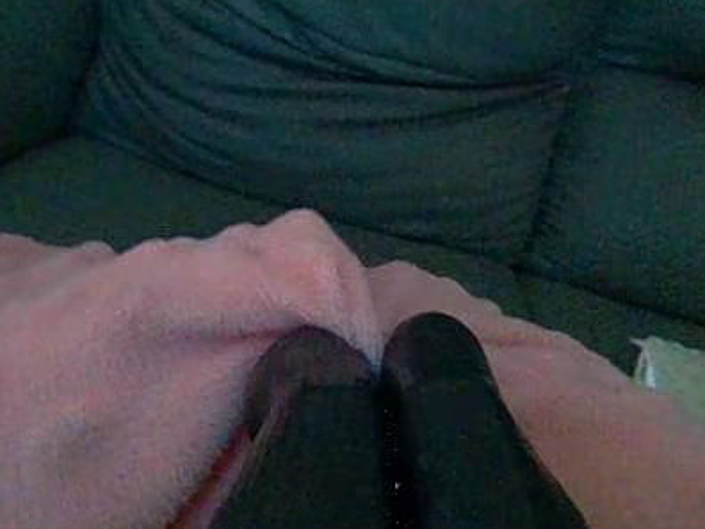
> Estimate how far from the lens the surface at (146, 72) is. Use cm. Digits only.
72.1
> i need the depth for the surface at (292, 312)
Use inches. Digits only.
3.9
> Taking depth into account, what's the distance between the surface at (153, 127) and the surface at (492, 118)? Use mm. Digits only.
343
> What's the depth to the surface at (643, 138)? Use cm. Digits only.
75.3
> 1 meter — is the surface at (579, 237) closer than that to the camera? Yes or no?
yes
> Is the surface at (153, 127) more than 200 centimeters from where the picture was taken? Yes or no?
no
